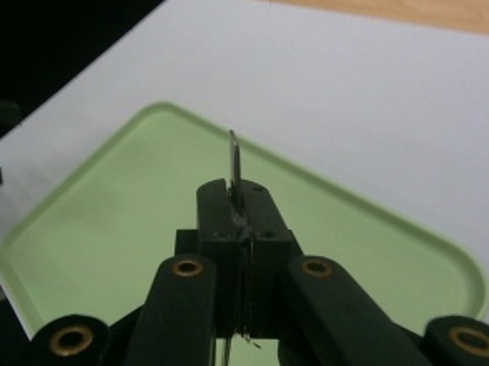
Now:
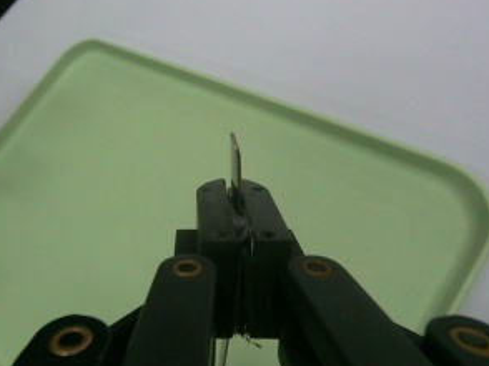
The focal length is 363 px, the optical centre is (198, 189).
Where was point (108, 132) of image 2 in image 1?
[174, 180]
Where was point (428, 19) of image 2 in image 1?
[446, 127]
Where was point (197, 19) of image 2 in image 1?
[256, 98]
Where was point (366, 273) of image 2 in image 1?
hidden
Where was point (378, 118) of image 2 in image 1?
[401, 200]
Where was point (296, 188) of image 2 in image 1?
[330, 248]
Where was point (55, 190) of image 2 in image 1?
[123, 222]
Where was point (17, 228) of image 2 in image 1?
[87, 249]
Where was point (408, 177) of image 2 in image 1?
[422, 250]
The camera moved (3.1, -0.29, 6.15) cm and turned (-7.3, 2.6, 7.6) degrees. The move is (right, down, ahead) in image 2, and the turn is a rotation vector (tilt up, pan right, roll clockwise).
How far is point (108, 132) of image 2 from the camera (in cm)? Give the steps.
Same point in image 1: (174, 180)
Lens distortion: small
Corrected for the turn = (174, 180) rotated by (7.3, -2.6, -7.6) degrees = (153, 138)
Parallax in x = 153 - 108 = 45 px
Pixels from centre = 153 - 198 = -45 px
Depth = (focal length · move right - pixels from centre · move ahead) / parallax = (363 · 3.1 - (-45) · 6.15) / 45 = (1125.3 - (-276.75)) / 45 = 1402.05 / 45 = 31.2 cm
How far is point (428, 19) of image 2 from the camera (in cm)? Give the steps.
Same point in image 1: (446, 127)
Lens distortion: small
Corrected for the turn = (446, 127) rotated by (7.3, -2.6, -7.6) degrees = (418, 49)
Parallax in y = 49 - 19 = 30 px
Pixels from centre = 49 - 189 = -140 px
Depth = (focal length · move down - pixels from centre · move ahead) / parallax = (363 · (-0.29) - (-140) · 6.15) / 30 = (-105.27 - (-861)) / 30 = 755.73 / 30 = 25.2 cm
